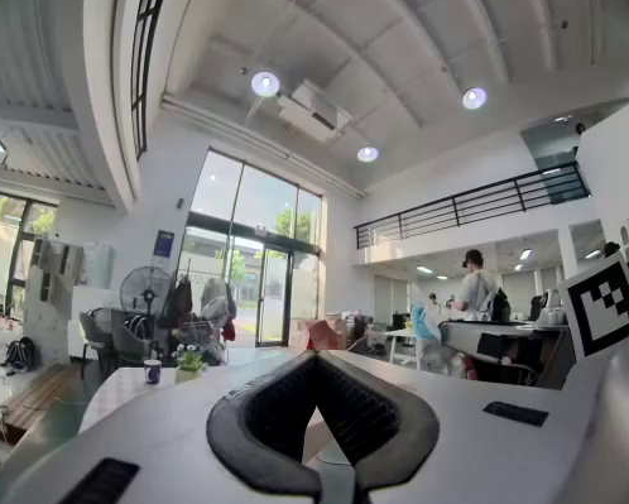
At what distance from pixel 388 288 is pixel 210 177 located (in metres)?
7.23

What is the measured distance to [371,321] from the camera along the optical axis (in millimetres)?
6170

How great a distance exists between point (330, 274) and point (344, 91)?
16.782ft

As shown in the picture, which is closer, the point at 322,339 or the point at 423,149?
the point at 322,339

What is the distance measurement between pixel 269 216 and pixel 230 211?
1.07 metres

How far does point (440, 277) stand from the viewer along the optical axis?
6917mm

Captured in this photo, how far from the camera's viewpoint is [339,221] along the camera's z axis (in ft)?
20.39

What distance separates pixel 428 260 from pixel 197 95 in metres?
7.63

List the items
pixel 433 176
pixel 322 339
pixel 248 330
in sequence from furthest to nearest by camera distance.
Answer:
pixel 433 176
pixel 248 330
pixel 322 339

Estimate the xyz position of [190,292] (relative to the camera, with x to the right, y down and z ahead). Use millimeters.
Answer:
(-2161, 693, 2932)

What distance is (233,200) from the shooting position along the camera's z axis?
4.34m

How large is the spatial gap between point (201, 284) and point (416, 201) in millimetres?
5889

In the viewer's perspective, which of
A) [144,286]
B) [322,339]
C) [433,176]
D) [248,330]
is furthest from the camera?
[433,176]

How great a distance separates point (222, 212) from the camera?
4.12 meters

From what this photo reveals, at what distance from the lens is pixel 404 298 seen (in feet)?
27.01

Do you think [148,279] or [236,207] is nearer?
[148,279]

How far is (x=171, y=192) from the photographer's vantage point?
10.559ft

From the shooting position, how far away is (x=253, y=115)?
4.45 m

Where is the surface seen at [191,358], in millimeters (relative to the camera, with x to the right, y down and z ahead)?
(-563, 484, 713)

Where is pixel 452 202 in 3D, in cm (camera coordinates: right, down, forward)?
(359.4, -130.5, 431.2)

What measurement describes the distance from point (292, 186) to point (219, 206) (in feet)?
7.85

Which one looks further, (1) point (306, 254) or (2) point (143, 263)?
(1) point (306, 254)

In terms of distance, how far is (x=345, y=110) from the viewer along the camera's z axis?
399.1cm
